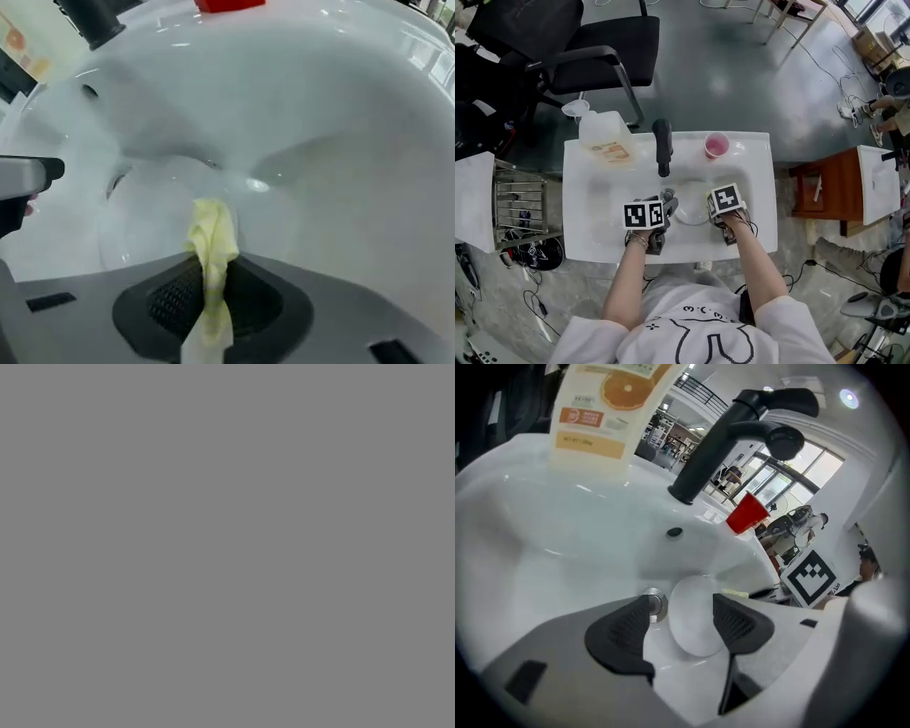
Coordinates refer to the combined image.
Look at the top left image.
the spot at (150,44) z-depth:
0.074 meters
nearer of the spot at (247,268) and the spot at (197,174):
the spot at (247,268)
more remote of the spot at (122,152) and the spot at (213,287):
the spot at (122,152)
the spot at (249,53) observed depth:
0.067 meters
